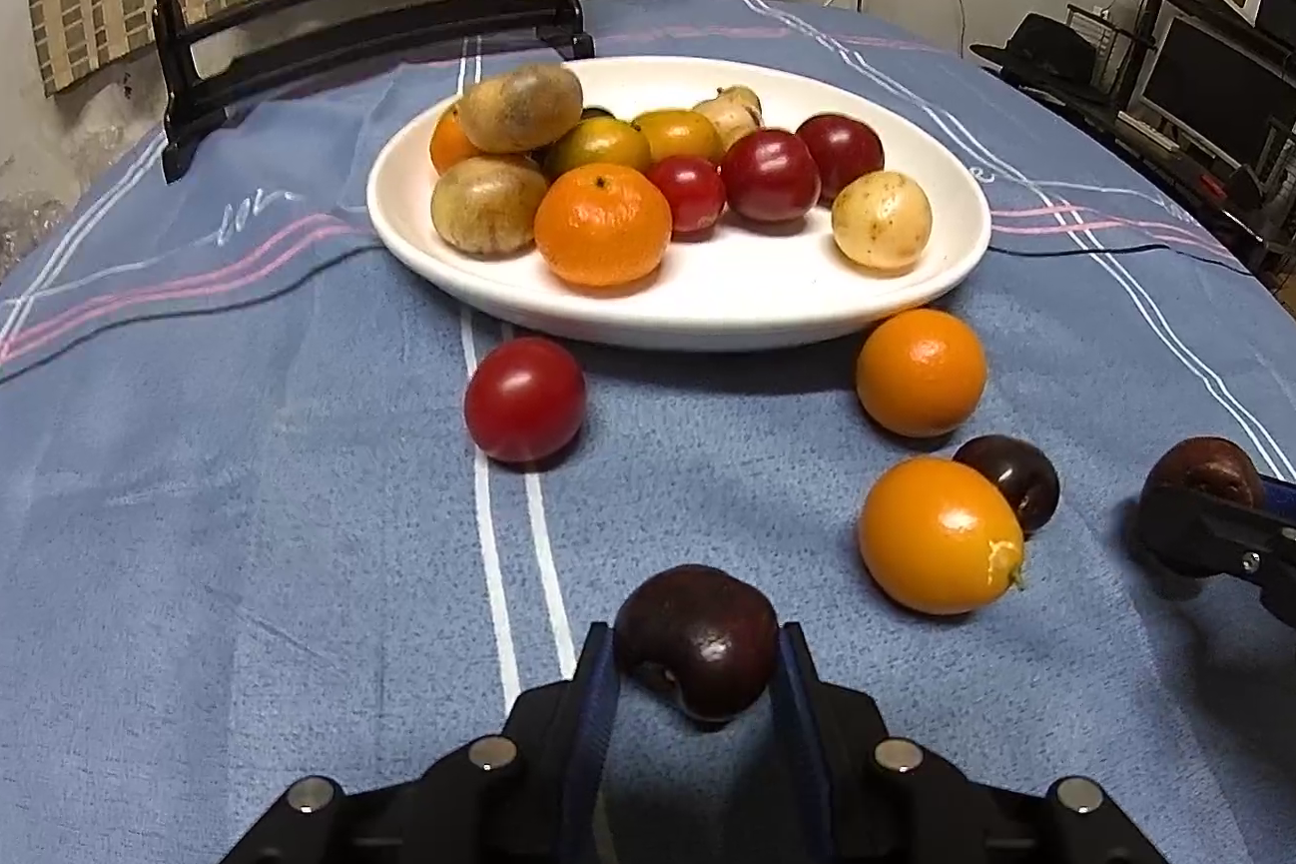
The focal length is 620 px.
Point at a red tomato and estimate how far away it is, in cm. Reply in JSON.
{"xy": [525, 399], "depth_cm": 14.3}
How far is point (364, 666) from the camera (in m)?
0.120
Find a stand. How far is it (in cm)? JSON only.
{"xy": [376, 22], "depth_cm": 34.4}
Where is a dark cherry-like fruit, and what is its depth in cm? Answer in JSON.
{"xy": [698, 633], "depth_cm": 10.6}
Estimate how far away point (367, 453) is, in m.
0.155
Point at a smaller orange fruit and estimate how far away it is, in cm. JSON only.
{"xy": [940, 535], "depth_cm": 12.0}
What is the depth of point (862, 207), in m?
0.195
